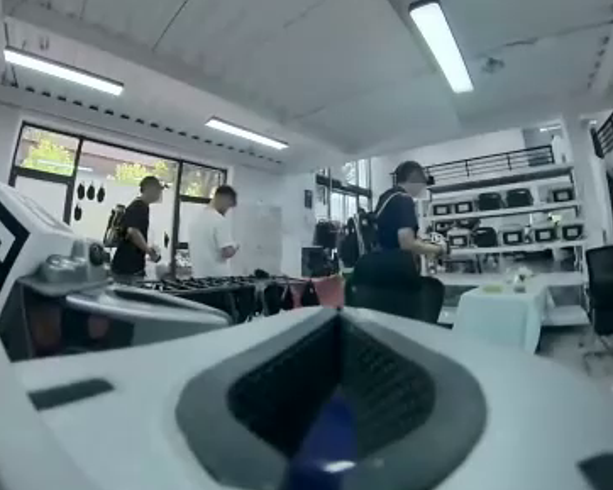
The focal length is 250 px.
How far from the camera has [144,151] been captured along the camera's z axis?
3491 mm

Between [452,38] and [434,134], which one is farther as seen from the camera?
[434,134]

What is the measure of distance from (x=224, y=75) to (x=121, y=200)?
8.143 ft

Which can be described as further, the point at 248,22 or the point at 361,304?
the point at 248,22

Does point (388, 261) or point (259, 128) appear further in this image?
point (259, 128)

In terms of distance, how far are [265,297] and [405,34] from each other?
6.831 feet

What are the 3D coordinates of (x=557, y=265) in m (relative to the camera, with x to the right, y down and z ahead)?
(5.392, 0.777, 4.128)

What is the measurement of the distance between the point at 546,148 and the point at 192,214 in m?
8.976

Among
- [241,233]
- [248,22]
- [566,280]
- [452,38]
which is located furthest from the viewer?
[241,233]

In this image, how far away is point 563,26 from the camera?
3.037ft

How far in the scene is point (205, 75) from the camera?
2.126 m

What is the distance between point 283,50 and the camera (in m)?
1.766

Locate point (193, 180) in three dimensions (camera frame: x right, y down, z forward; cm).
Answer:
(-193.8, -102.4, 416.0)

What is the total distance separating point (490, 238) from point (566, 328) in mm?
1328

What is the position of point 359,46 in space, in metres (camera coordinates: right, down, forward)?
(0.403, -1.610, 1.653)

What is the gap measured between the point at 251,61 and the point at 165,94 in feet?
3.656

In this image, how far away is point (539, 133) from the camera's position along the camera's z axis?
514.6cm

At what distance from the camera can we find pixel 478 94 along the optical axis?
7.054ft

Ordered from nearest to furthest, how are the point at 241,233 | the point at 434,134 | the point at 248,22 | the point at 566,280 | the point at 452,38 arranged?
the point at 452,38
the point at 248,22
the point at 566,280
the point at 434,134
the point at 241,233

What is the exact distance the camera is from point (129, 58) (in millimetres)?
1605

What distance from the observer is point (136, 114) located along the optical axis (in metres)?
2.866

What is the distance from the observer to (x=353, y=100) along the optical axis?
2527 millimetres

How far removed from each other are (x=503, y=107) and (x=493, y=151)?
179.59 inches
